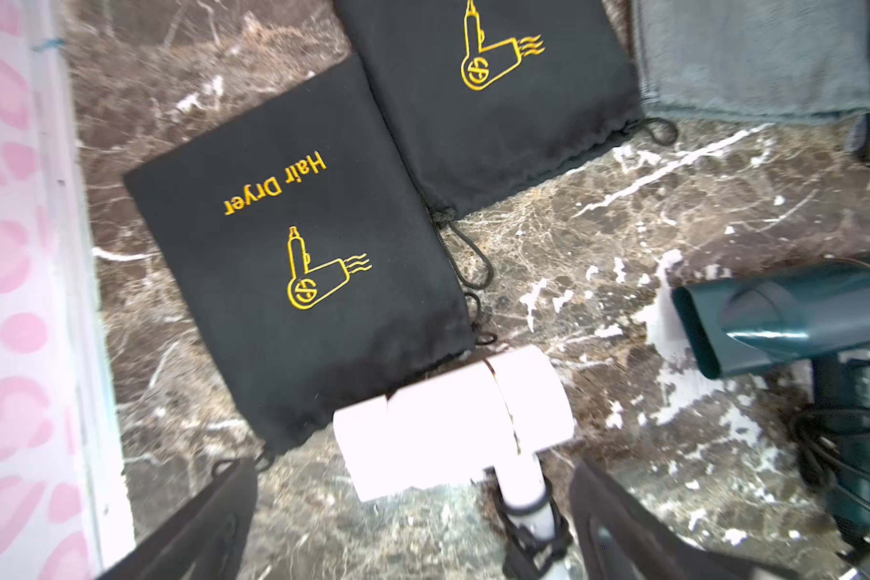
Input: For a robot that picked up the dark teal hair dryer, which way would it carry it to reach the black pouch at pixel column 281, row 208, left or right in the frame?
Output: left
Input: The dark teal hair dryer stays where it is. Does the black pouch need to move up or down in the image to get there?
Output: down
